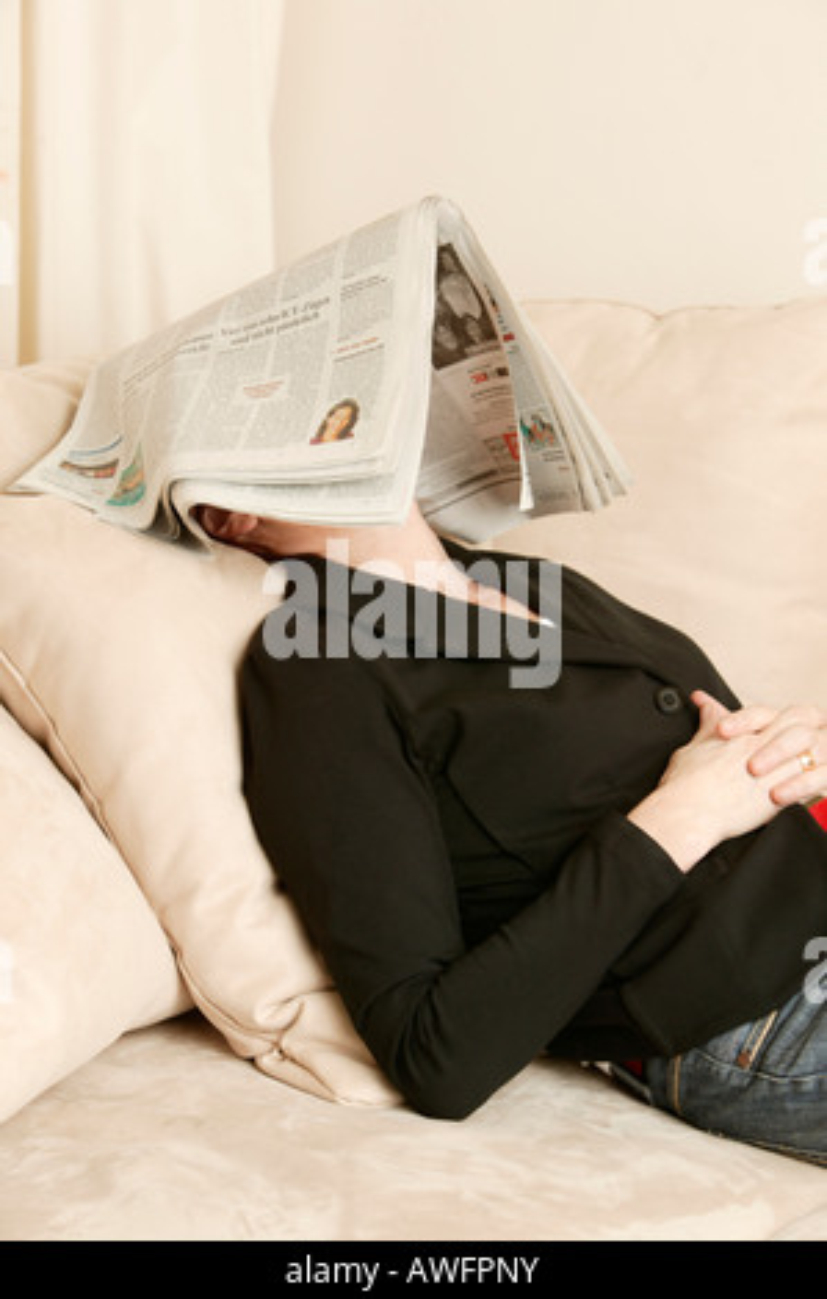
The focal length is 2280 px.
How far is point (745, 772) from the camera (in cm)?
160.5
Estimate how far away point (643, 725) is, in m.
1.664
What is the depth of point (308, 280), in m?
1.655
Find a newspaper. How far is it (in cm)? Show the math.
Pixel: (341, 402)
Edges: (15, 485), (562, 380)
Size in the image = √((562 - 15)² + (485 - 380)²) = 557 px
Actual size ≈ 40.0 cm
Depth = focal length × actual size / size in the image = 2280 × 40.0 / 557 = 163.7 cm
